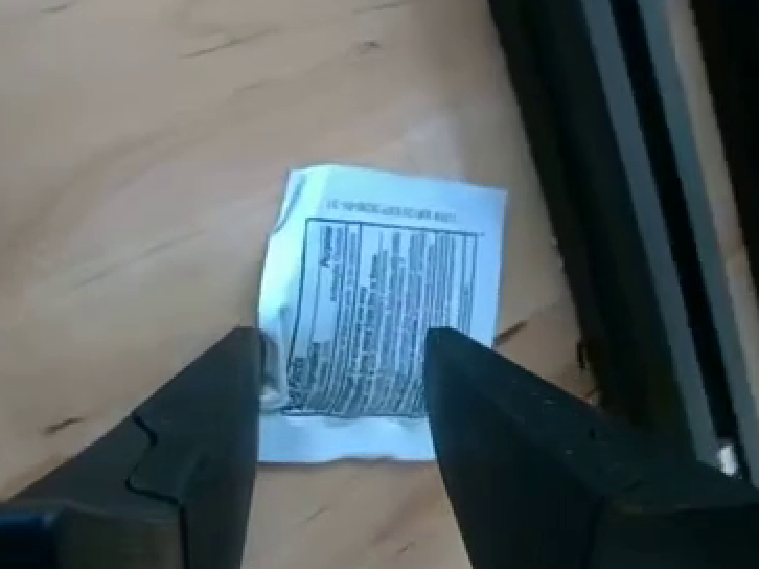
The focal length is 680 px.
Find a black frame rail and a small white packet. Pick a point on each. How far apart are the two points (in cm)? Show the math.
Black frame rail: pixel (609, 132), depth ≈ 12.6 cm
Small white packet: pixel (383, 287), depth ≈ 12.1 cm
Offset across the image ≈ 5.1 cm
Depth offset = 12.6 - 12.1 = 0.5 cm
Distance = √(offset across the image² + depth offset²) = √(5.1² + 0.5²) = 5.1 cm
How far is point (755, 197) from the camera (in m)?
0.155
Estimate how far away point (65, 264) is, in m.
0.104
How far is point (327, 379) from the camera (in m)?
0.117
